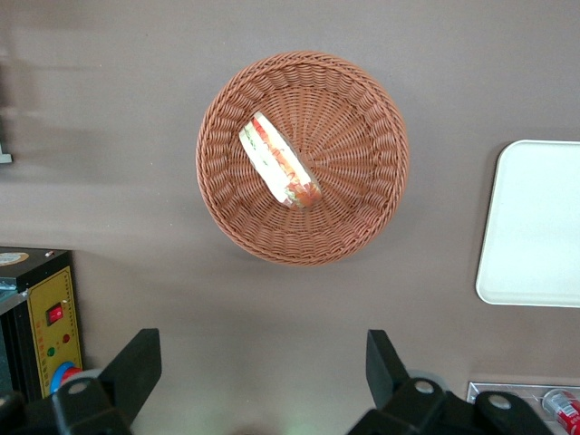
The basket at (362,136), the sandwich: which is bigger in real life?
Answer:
basket
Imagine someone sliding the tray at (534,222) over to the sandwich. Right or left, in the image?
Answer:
left
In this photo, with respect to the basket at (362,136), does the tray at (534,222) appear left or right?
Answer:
right
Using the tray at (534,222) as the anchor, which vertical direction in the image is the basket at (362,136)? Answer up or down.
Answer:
up
